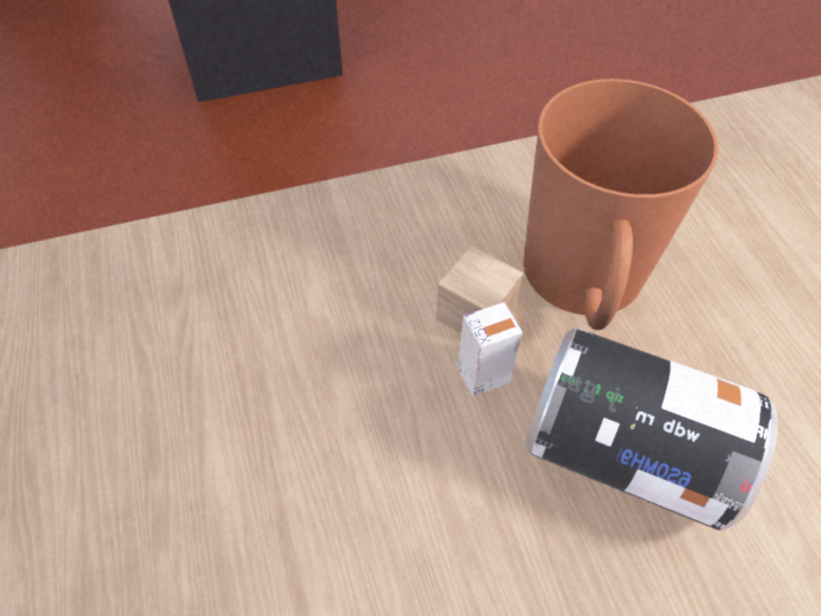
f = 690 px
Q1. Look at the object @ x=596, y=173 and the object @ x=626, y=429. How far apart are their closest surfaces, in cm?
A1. 1

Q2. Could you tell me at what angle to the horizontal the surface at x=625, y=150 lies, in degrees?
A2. 86

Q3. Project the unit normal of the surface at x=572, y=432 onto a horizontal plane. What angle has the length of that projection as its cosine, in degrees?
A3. 33

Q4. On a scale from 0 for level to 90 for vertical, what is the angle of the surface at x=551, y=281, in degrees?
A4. 86

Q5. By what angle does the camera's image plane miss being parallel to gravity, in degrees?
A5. 54

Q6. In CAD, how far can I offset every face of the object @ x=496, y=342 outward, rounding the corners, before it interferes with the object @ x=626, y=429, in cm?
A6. 2

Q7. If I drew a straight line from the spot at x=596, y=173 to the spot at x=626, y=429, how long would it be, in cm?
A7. 20

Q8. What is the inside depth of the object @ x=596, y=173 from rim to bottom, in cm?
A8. 12

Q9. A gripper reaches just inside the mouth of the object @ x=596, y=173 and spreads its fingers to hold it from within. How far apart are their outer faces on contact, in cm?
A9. 9

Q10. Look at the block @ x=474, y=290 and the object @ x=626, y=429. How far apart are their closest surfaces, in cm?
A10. 4

